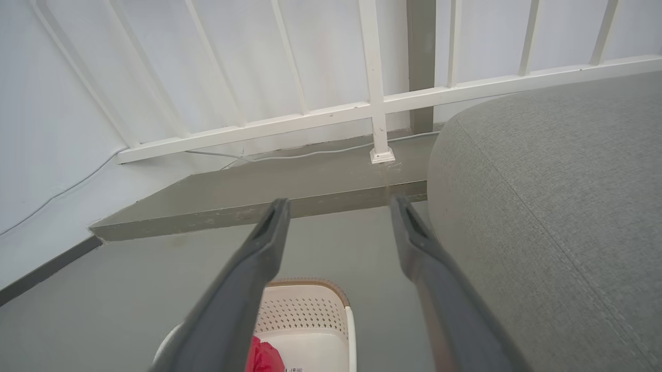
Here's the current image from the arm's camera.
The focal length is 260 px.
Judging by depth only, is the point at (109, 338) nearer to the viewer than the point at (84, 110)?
Yes
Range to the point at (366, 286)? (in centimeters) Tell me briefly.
About 55.4 centimetres from the camera.
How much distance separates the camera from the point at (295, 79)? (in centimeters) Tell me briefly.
Approximately 68.2 centimetres.
